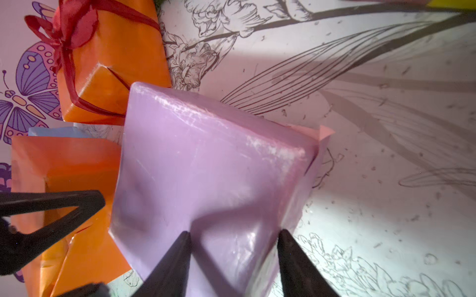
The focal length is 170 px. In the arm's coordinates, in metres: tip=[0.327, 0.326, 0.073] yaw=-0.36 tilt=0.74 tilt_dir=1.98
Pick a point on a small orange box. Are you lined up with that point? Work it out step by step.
Small orange box: pixel (108, 59)
Spot straight below the gripper: (234, 240)
Offset right in the image ≈ -0.134 m
Offset up in the image ≈ 0.130 m
Image right, in the arm's axes = (cos(yaw), sin(yaw)) = (cos(-0.36), sin(-0.36)) = (0.936, -0.352)
Image up, in the arm's axes = (-sin(yaw), cos(yaw)) = (0.352, 0.936)
Move = offset right * image right + offset up * image up = -0.134 * (0.936, -0.352) + 0.130 * (0.352, 0.936) = (-0.080, 0.169) m
Goal = tip + move = (0.327, 0.326) + (-0.080, 0.169) = (0.247, 0.495) m
Distance to move = sqrt((-0.080)^2 + 0.169^2) = 0.187 m
Lined up (within 0.02 m)? 0.187 >= 0.02, so no
